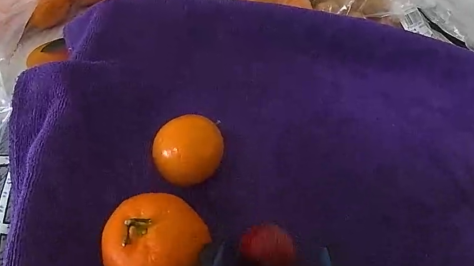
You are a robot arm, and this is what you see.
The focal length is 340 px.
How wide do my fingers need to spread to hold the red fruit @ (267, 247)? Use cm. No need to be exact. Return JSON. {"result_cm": 2}
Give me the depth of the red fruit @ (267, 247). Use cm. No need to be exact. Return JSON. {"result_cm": 12}
